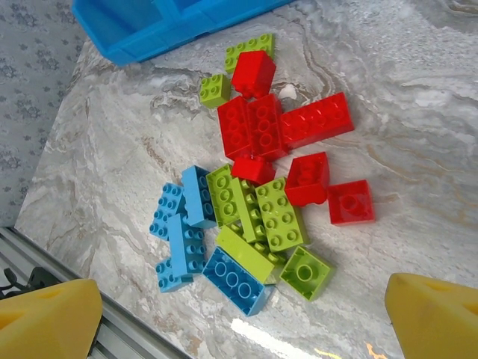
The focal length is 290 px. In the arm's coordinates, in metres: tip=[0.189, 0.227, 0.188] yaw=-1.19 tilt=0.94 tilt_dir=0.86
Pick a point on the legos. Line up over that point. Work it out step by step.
Legos: pixel (261, 127)
Spot straight below the gripper: (360, 287)
Gap right in the image ≈ -0.068 m
Gap up in the image ≈ 0.154 m
Image right, in the arm's axes = (cos(yaw), sin(yaw)) = (cos(-1.19), sin(-1.19)) = (0.372, -0.928)
Image up, in the arm's axes = (-sin(yaw), cos(yaw)) = (0.928, 0.372)
Move = gap right × image right + gap up × image up = -0.068 × (0.372, -0.928) + 0.154 × (0.928, 0.372) = (0.118, 0.120) m
Goal = tip + move = (0.189, 0.227) + (0.118, 0.120) = (0.307, 0.347) m
Distance to move = √(0.118² + 0.120²) = 0.168 m
Lined up before moving (within 0.02 m)? 0.168 ≥ 0.02, so no
